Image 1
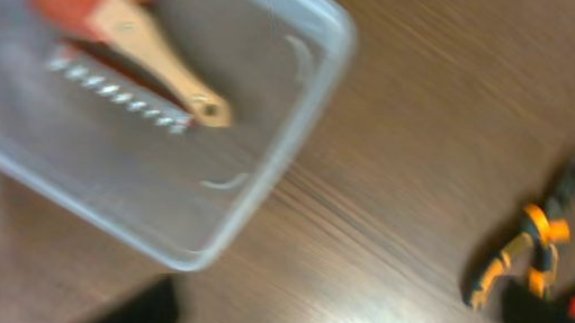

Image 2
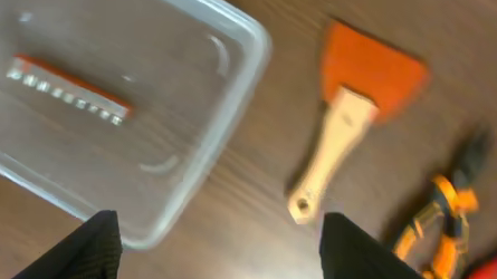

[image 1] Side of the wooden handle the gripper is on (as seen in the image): right
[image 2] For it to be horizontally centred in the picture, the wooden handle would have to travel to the left.
